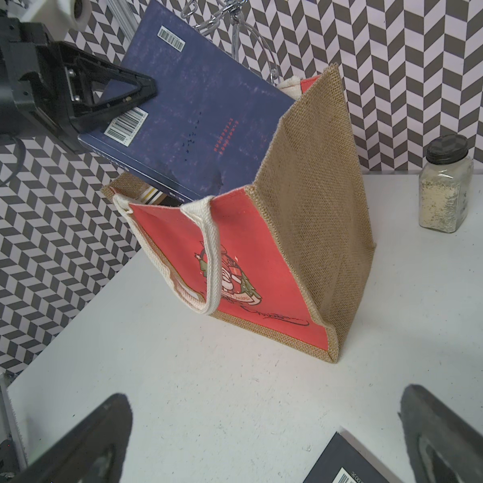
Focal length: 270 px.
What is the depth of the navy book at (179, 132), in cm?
28.4
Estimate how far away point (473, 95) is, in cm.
39.5
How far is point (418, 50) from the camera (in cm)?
39.9
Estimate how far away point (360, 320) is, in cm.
34.4
